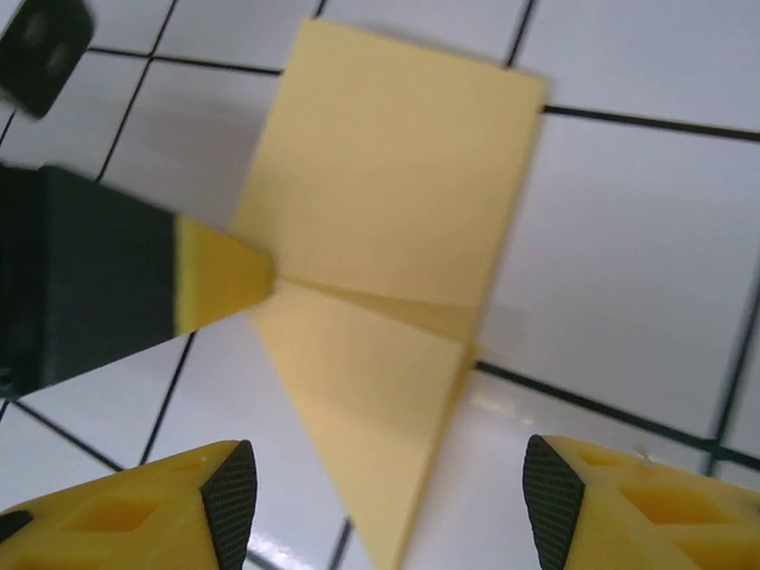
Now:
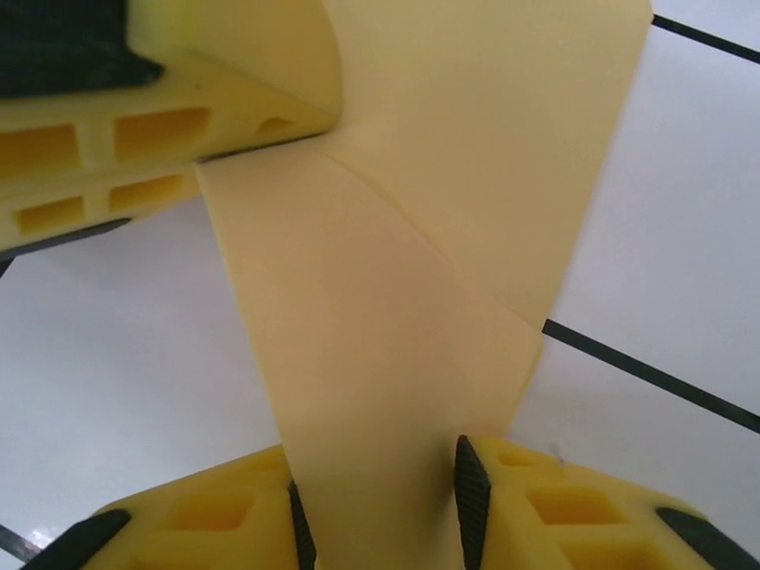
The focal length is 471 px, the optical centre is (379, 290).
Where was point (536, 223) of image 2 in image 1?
[487, 299]
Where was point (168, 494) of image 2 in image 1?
on the gripper
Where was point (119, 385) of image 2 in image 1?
[245, 436]
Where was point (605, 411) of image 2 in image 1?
[549, 432]
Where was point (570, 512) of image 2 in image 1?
on the gripper
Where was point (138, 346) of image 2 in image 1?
[251, 411]
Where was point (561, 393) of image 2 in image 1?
[515, 422]
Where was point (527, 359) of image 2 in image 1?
[489, 399]
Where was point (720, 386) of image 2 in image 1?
[641, 407]
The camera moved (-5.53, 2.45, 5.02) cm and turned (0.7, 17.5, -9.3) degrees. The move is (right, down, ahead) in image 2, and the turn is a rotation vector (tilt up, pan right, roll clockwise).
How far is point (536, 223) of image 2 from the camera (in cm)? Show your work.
Match in image 1: (487, 299)
Lens distortion: small
Without the rotation = (487, 299) rotated by (-0.7, -17.5, 9.3) degrees = (339, 310)
Shift in x = 339 - 536 = -197 px
Pixels from centre = 339 - 379 = -40 px
Depth = (focal length · move right - pixels from centre · move ahead) / shift = (471 · (-5.53) - (-40) · 5.02) / (-197) = (-2604.63 - (-200.8)) / (-197) = -2403.83 / (-197) = 12.2 cm
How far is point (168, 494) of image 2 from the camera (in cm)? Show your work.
Match in image 1: it moves with the camera, so can't triangulate
Estimated depth ≈ 6.9 cm
